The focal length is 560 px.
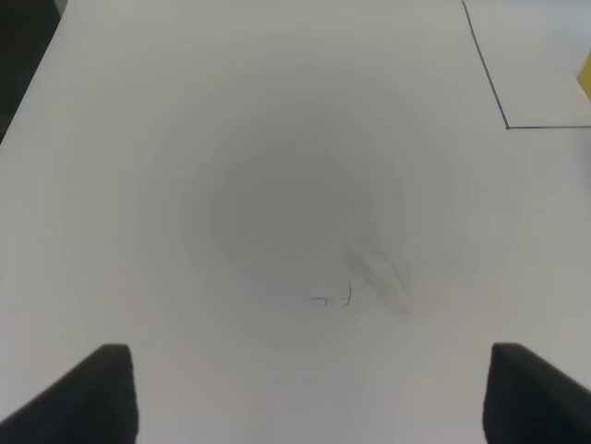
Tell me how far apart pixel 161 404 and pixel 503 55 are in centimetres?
46.5

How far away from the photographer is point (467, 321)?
393 millimetres

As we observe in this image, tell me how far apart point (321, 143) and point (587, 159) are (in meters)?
0.228

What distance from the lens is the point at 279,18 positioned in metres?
0.621

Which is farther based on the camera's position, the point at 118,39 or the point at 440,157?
the point at 118,39

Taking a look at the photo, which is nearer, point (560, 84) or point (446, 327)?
point (446, 327)

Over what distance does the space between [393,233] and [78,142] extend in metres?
0.292

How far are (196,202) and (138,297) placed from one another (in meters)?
0.095

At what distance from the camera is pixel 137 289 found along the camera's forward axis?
41.3 cm

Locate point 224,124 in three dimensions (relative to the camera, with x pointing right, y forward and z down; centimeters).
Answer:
(-6.4, 52.0, -8.7)

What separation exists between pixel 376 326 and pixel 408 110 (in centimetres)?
22.7

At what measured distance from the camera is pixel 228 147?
50.2 centimetres

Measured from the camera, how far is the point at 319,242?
17.18 inches

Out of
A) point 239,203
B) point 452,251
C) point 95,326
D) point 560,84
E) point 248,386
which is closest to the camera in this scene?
point 248,386

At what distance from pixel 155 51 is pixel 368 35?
8.84 inches

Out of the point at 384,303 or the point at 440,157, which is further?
the point at 440,157

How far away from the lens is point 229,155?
0.495 metres

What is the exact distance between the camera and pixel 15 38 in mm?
583

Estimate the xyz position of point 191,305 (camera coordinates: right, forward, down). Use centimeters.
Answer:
(-7.4, 40.4, 6.2)

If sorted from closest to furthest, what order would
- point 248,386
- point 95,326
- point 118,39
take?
point 248,386, point 95,326, point 118,39

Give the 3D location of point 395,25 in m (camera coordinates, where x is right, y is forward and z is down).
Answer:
(0.109, 0.611, -0.209)

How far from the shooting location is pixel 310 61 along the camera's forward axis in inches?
22.60

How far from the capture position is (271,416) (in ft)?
1.164
